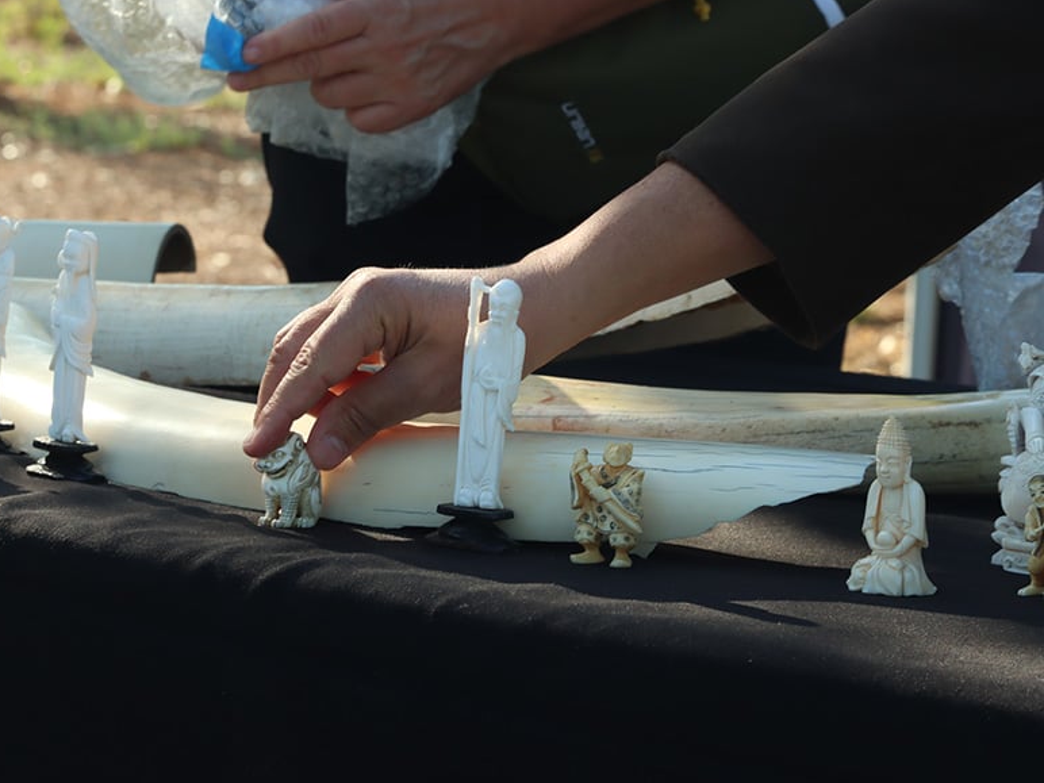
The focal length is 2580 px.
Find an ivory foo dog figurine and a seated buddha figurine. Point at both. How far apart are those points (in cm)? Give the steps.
Ivory foo dog figurine: at (290, 486), depth: about 131.3 cm
Seated buddha figurine: at (893, 522), depth: about 122.7 cm
Offset in the image plane: about 29.0 cm
Depth offset = 131.3 - 122.7 = 8.6 cm
Total distance = sqrt(offset in the image plane^2 + depth offset^2) = sqrt(29.0^2 + 8.6^2) = 30.2 cm
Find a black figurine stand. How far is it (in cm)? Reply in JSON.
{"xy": [473, 529], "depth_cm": 129.5}
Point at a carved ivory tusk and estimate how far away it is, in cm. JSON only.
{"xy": [375, 471], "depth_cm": 134.9}
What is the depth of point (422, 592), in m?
1.176
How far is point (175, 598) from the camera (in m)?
1.220
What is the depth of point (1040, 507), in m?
1.219
